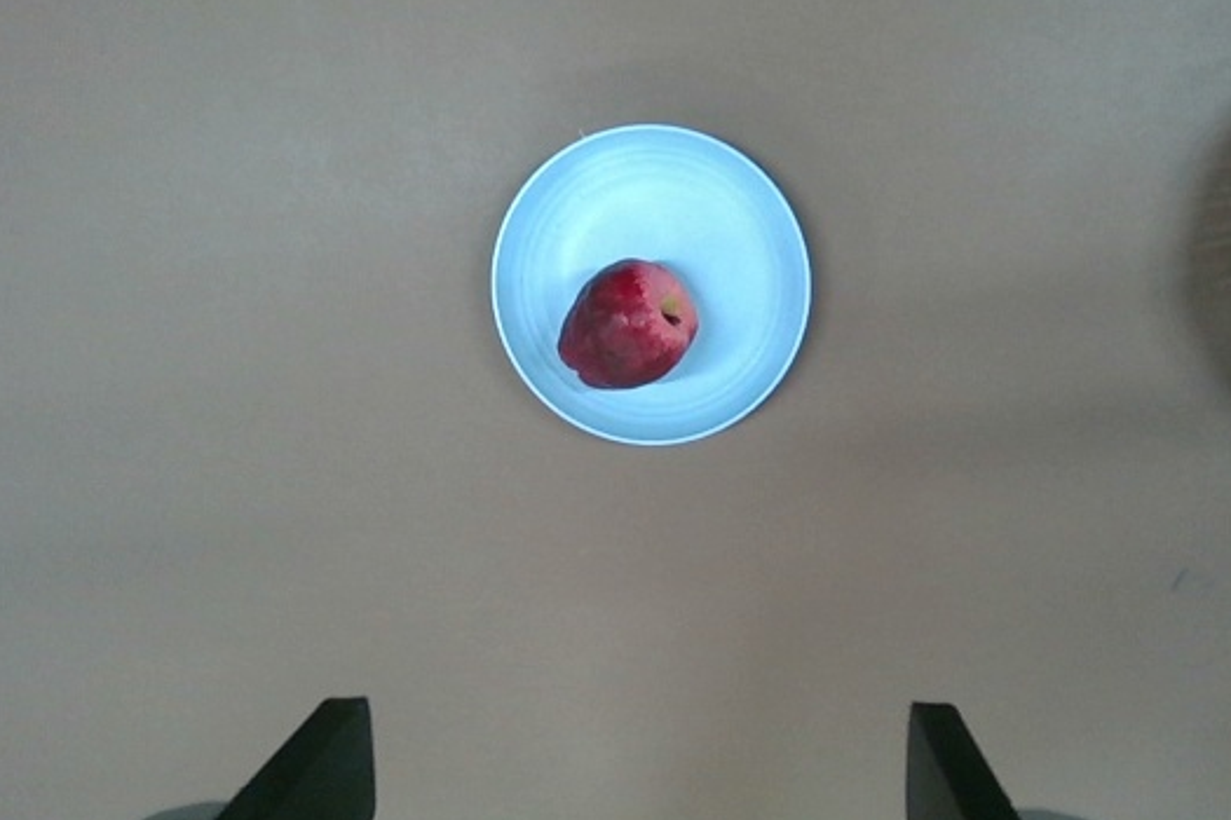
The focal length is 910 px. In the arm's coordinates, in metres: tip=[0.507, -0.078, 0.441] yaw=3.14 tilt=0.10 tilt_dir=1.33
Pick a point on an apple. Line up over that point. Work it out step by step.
Apple: at (634, 319)
Where the gripper would land: (696, 386)
Gap right in the picture ≈ -0.033 m
Gap up in the picture ≈ 0.049 m
Picture right, in the arm's axes = (cos(yaw), sin(yaw)) = (cos(3.14), sin(3.14)) = (-1.000, 0.002)
Picture up, in the arm's axes = (-sin(yaw), cos(yaw)) = (-0.002, -1.000)
Move = gap right * picture right + gap up * picture up = -0.033 * (-1.000, 0.002) + 0.049 * (-0.002, -1.000) = (0.033, -0.049) m
New position = tip + move = (0.507, -0.078) + (0.033, -0.049) = (0.540, -0.127) m
Length of the move = sqrt(0.033^2 + (-0.049)^2) = 0.059 m
Lined up already (within 0.02 m)? 0.059 >= 0.02, so no
